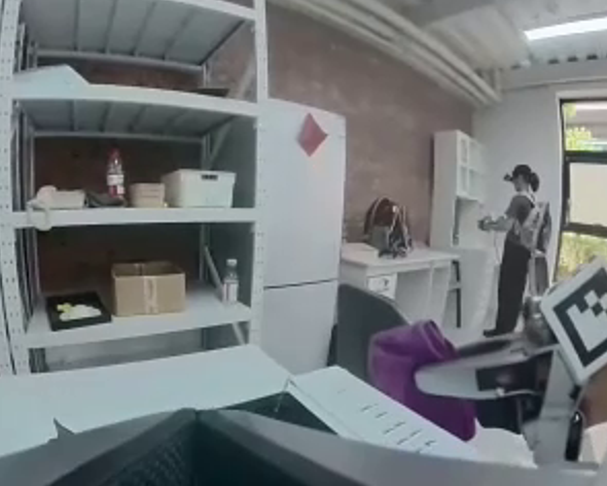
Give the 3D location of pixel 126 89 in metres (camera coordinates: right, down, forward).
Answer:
(-0.554, -0.538, 0.877)

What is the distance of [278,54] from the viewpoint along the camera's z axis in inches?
82.32

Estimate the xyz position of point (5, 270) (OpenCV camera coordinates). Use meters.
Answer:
(-0.901, 0.077, 0.663)

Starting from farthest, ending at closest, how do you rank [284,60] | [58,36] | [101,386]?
[284,60], [58,36], [101,386]

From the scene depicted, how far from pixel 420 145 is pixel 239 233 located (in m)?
2.604

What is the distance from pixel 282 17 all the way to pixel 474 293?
2.971 m

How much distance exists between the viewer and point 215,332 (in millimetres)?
1660

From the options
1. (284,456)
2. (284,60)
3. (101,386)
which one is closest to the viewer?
(284,456)

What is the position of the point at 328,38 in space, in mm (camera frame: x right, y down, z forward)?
(290, -1641, 2401)

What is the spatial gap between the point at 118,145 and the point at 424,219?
3.033 metres

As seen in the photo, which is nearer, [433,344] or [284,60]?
[433,344]

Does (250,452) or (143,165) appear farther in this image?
(143,165)

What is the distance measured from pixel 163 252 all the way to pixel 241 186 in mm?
654

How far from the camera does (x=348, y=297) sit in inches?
40.76

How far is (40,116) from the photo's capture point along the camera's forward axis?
2.935ft

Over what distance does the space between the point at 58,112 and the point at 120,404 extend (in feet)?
3.798

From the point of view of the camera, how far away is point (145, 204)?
39.79 inches

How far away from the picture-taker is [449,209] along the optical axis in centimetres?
338.3

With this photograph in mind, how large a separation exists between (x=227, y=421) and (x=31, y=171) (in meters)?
1.631

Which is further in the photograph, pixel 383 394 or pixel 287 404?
pixel 383 394

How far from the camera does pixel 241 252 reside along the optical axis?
4.621ft

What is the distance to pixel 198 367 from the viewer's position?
0.455 metres

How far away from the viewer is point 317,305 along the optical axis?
1.661m
